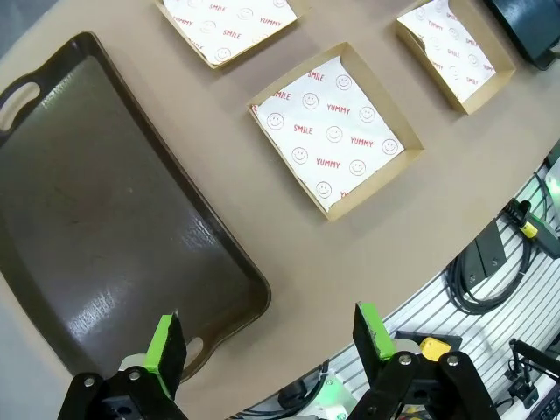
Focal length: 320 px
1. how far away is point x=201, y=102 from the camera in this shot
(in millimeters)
320 millimetres
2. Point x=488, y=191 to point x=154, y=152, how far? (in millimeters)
410 millimetres
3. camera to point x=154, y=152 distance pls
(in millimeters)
319 millimetres
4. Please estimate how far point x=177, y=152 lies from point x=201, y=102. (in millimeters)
60 millimetres
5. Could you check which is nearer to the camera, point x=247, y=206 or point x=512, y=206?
point x=247, y=206
